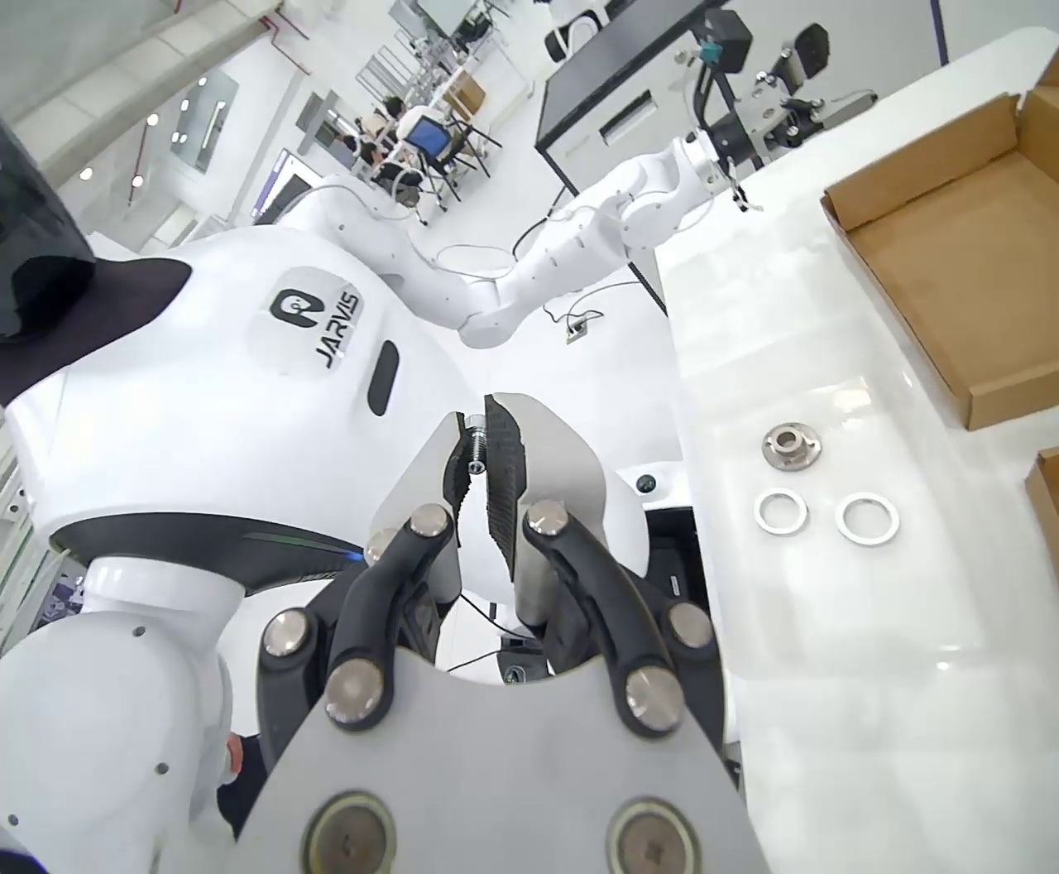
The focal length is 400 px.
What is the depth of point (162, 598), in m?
0.23
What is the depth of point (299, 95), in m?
4.92
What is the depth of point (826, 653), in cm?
33.0
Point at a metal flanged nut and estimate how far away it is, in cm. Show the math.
Position in the image: (793, 447)
Endpoints: (792, 423), (792, 472)
Size in the image = 472 - 423 = 49 px
Actual size: about 5.2 cm
Distance from the camera = focal length * actual size / size in the image = 400 * 5.2 / 49 = 42.4 cm
